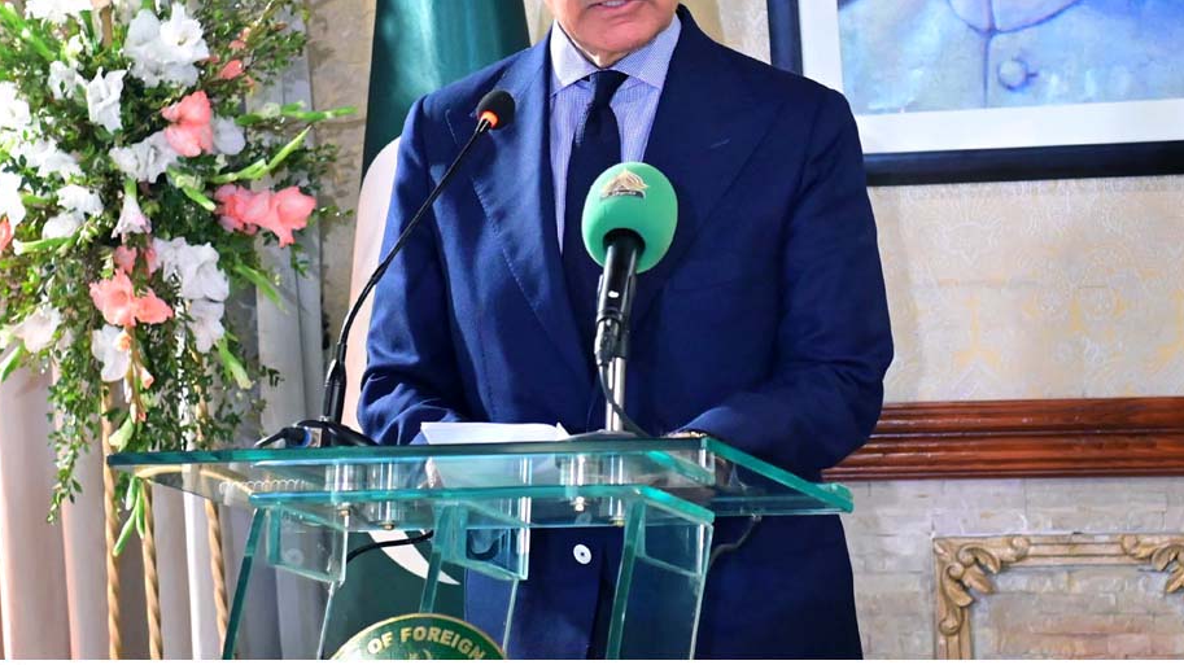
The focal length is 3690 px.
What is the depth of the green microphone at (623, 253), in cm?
313.0
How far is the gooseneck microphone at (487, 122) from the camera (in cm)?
321.2
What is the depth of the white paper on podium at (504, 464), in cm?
296.4
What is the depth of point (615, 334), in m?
3.081
